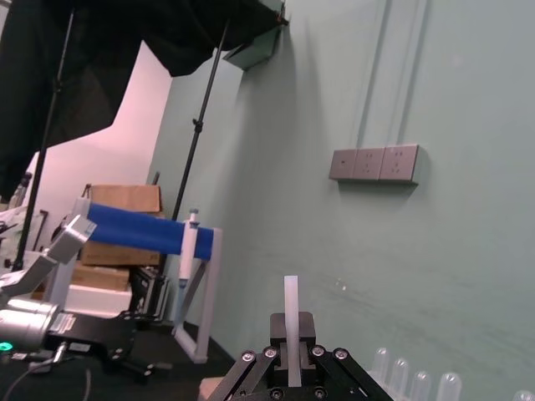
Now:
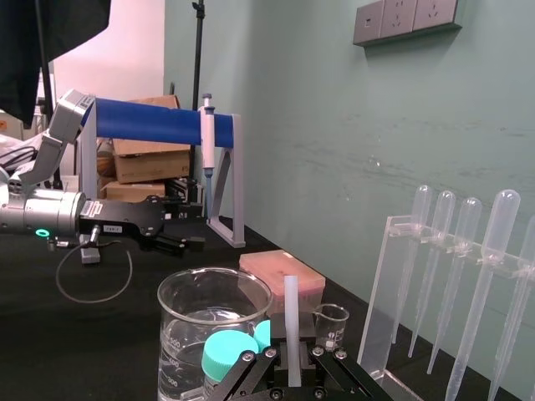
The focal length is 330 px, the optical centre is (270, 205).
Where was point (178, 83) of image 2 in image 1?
[163, 175]
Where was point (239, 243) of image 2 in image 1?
[201, 358]
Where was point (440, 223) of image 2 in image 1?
[397, 385]
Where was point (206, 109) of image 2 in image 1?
[191, 224]
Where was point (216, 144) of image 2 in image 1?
[195, 256]
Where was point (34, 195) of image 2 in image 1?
[9, 305]
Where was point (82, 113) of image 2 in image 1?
[84, 240]
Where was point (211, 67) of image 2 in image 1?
[198, 167]
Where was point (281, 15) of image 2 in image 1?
[268, 139]
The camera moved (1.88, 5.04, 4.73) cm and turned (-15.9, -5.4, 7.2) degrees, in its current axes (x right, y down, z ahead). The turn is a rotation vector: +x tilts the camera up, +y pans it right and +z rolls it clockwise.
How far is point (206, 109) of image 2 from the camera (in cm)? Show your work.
In image 1: (191, 224)
Lens distortion: small
With the camera's turn undone = (191, 224) rotated by (15.9, 5.4, -7.2) degrees = (219, 140)
Shift in y = 140 - 109 = 31 px
Pixels from centre = 140 - 205 = -65 px
Depth = (focal length * move down - pixels from centre * move ahead) / shift = (330 * 5.04 - (-65) * 4.73) / 31 = (1663.2 - (-307.45)) / 31 = 1970.65 / 31 = 63.6 cm
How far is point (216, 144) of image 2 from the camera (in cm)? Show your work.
In image 1: (195, 256)
Lens distortion: small
With the camera's turn undone = (195, 256) rotated by (15.9, 5.4, -7.2) degrees = (229, 171)
Shift in y = 171 - 144 = 27 px
Pixels from centre = 171 - 205 = -34 px
Depth = (focal length * move down - pixels from centre * move ahead) / shift = (330 * 5.04 - (-34) * 4.73) / 27 = (1663.2 - (-160.82)) / 27 = 1824.02 / 27 = 67.6 cm
